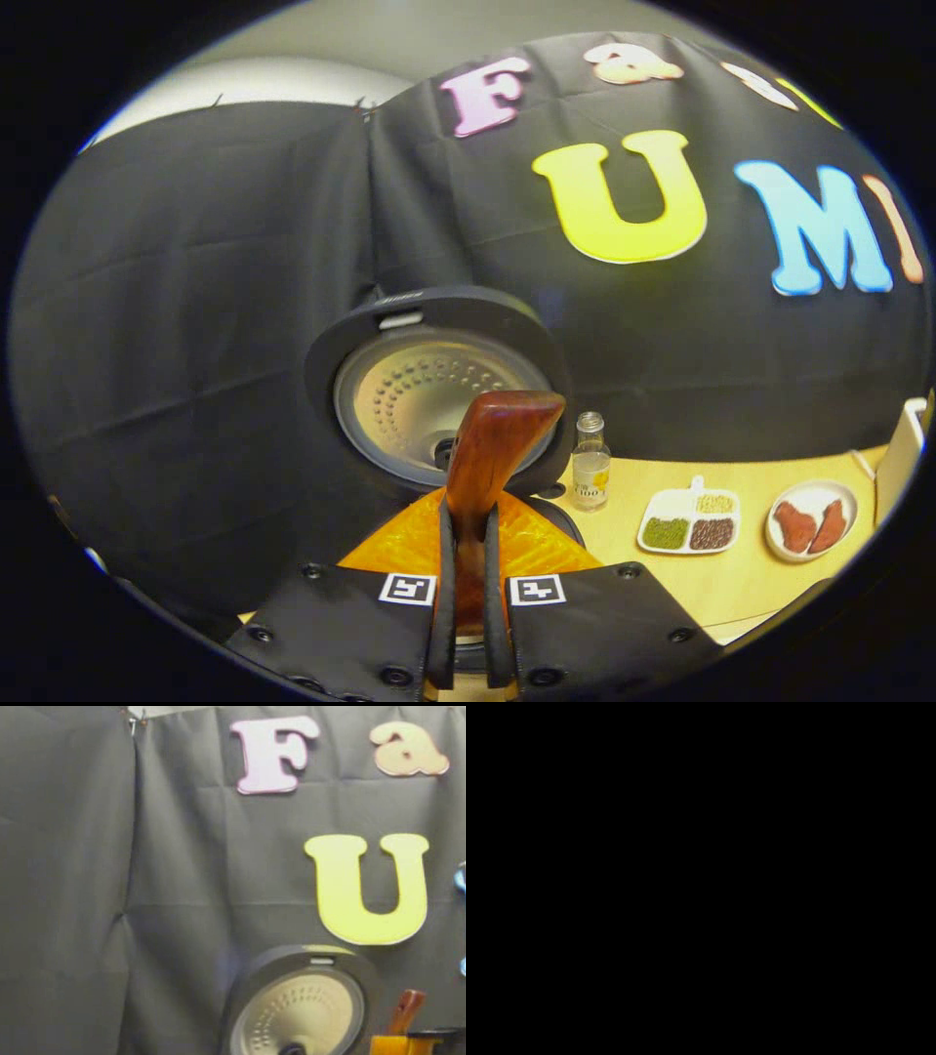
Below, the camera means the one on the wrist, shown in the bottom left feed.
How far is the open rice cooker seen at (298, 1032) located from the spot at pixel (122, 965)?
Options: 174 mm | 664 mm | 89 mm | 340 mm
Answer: 664 mm
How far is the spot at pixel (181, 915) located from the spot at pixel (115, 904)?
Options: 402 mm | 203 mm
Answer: 203 mm
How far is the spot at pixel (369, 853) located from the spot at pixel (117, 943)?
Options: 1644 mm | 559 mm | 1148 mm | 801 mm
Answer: 801 mm
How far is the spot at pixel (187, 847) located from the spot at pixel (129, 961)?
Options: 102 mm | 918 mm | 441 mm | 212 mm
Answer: 441 mm
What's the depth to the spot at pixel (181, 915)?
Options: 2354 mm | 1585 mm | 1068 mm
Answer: 1068 mm
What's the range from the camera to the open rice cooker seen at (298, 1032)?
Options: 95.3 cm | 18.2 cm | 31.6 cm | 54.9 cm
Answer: 54.9 cm
